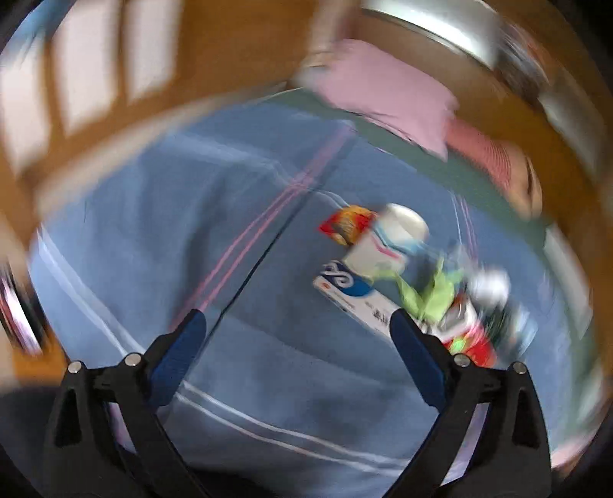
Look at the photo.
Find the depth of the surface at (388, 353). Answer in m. 0.219 m.
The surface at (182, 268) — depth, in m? 0.224 m.
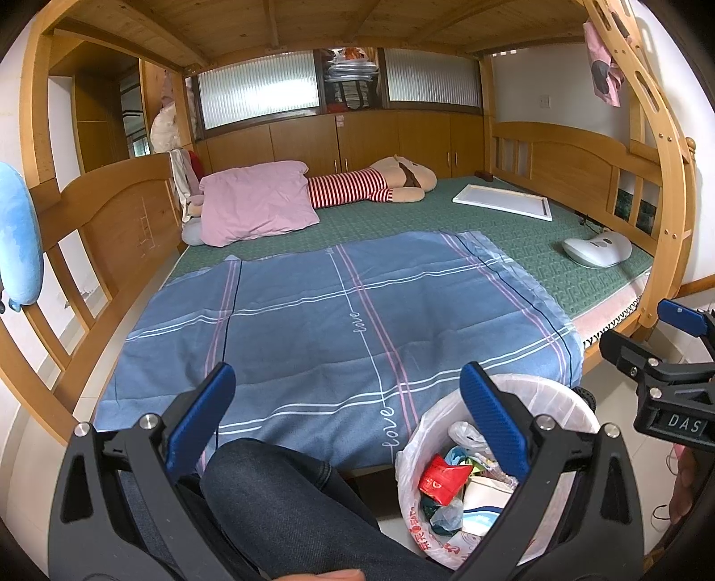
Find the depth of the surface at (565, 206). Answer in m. 1.109 m.
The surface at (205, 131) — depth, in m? 1.304 m.
